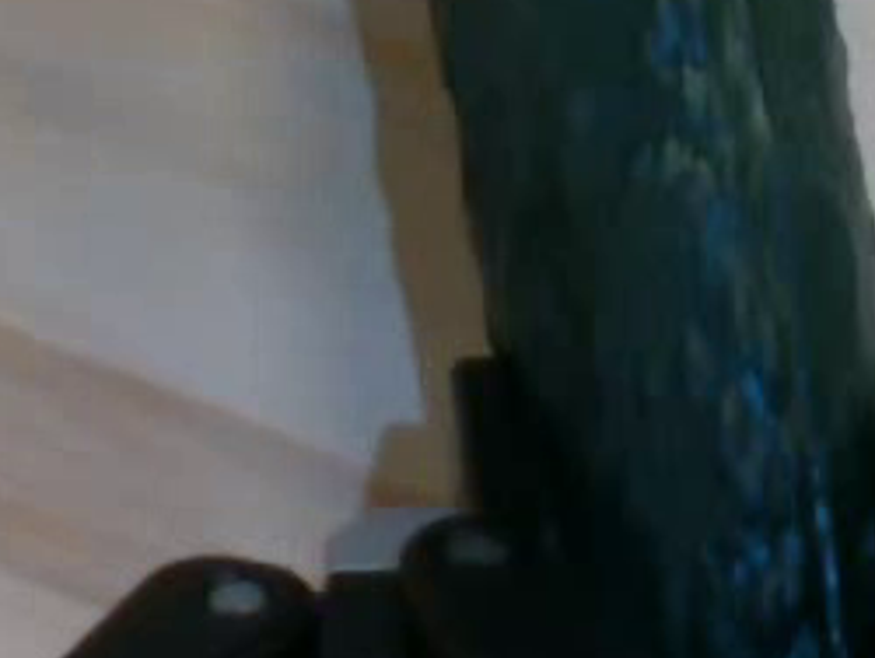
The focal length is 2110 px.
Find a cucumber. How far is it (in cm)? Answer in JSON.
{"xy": [652, 120], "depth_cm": 16.5}
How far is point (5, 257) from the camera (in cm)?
23.6
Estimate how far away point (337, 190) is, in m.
0.237
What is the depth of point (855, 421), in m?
0.163
